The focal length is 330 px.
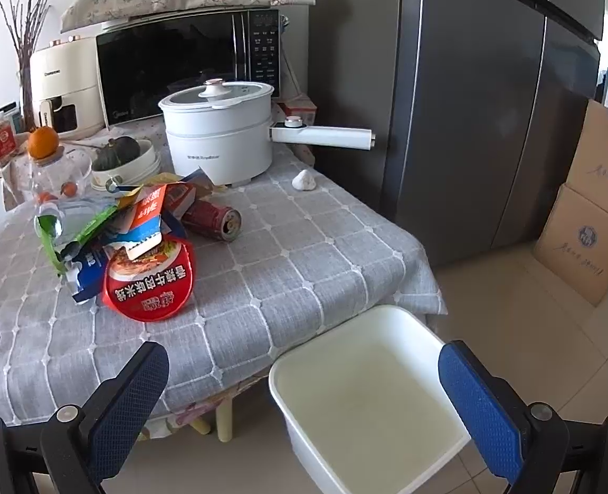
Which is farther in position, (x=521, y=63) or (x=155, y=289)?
(x=521, y=63)

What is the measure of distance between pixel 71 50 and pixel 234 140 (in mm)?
575

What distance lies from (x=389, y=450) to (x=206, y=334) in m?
0.31

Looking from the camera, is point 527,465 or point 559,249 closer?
point 527,465

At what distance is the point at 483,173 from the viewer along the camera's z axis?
2.329 ft

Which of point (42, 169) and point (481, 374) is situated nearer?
point (481, 374)

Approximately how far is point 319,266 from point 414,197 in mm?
351

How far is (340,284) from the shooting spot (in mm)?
411

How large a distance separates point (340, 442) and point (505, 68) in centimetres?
80.8

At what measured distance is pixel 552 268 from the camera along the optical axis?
88.5 cm

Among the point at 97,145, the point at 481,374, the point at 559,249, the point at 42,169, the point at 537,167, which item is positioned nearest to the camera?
the point at 481,374

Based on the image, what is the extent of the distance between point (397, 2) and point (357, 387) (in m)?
0.70

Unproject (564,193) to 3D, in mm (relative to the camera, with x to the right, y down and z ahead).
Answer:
(833, -172, 784)

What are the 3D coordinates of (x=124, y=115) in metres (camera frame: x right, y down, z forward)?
(-0.439, -0.322, 0.663)

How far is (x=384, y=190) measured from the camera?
2.356 feet

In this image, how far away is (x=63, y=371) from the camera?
281 millimetres

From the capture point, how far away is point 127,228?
361mm

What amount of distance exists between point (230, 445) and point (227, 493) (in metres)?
0.10

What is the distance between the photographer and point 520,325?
28.39 inches

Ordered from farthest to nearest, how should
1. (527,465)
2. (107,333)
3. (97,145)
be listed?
1. (97,145)
2. (107,333)
3. (527,465)

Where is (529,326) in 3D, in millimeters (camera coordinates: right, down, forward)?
(614, 215, 716)

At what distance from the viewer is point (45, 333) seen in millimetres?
318

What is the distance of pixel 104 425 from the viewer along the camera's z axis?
63 millimetres
